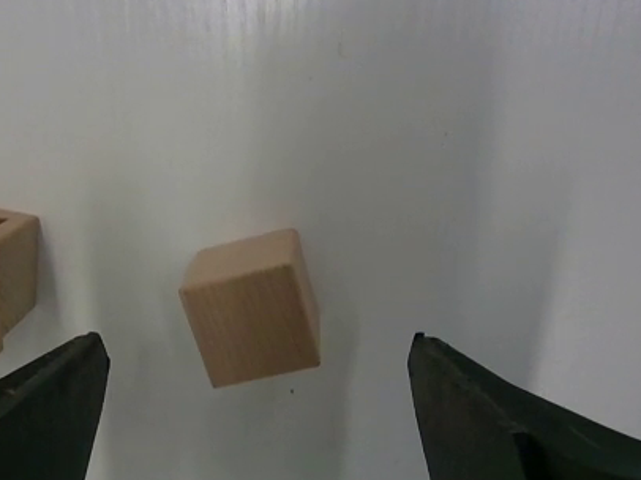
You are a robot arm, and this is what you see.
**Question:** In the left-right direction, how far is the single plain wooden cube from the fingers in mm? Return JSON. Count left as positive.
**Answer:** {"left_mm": 1}

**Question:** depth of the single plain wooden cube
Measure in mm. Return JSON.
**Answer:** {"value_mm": 152}

